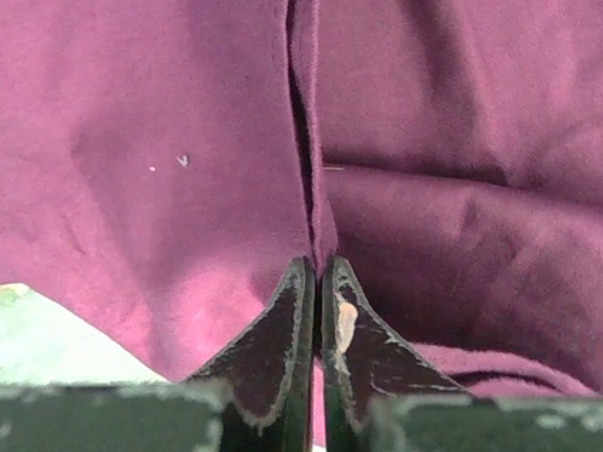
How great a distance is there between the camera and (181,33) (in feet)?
0.669

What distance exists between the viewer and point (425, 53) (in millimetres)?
205

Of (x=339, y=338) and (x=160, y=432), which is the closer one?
(x=160, y=432)

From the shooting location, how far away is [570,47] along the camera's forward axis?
0.203 meters

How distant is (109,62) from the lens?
21.2 centimetres

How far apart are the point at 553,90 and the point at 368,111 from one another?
0.066m

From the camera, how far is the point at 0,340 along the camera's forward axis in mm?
272

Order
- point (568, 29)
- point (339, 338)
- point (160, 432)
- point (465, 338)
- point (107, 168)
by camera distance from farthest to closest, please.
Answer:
point (465, 338) → point (107, 168) → point (568, 29) → point (339, 338) → point (160, 432)

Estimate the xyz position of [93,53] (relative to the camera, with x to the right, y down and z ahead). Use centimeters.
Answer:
(-7.1, -5.9, 21.1)

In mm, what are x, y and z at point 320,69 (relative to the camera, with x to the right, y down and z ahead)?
(6, -54, 210)

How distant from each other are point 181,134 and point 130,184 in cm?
2.9

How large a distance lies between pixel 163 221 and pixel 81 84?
5.6 cm

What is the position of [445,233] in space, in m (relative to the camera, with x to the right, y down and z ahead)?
(0.055, 0.003, 0.232)

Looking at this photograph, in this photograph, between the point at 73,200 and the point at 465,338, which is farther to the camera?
the point at 465,338

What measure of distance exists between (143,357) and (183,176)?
0.269ft

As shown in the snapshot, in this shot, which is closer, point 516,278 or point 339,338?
point 339,338

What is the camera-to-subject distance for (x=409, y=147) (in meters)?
0.223

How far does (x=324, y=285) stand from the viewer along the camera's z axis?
124 mm

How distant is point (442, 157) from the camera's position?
8.81 inches

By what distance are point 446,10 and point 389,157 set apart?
0.056 m

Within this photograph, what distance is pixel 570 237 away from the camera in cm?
21.6

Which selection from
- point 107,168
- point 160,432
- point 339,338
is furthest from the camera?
point 107,168

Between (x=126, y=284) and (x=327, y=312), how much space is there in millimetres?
153
